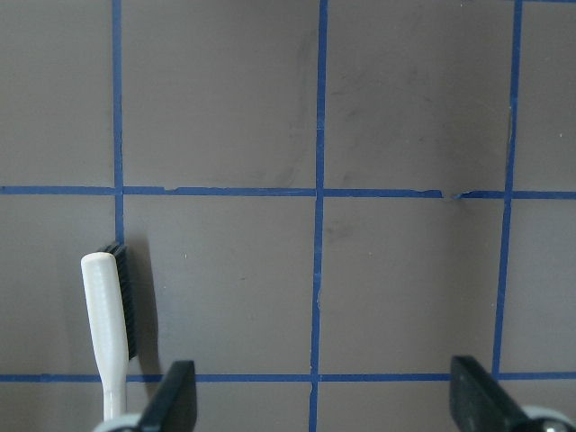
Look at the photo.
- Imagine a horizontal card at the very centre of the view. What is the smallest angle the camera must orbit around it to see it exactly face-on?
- 6 degrees
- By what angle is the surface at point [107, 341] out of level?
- 11 degrees
